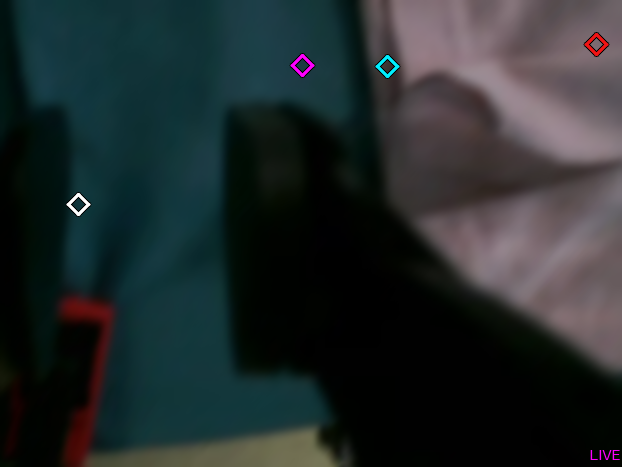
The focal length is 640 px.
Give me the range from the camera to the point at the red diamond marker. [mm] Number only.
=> 231
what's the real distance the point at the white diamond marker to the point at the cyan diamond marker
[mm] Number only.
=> 109
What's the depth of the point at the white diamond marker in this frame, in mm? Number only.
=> 194
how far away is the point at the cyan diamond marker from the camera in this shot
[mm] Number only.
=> 214
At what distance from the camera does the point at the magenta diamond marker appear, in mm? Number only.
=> 209
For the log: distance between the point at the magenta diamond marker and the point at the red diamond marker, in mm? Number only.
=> 97
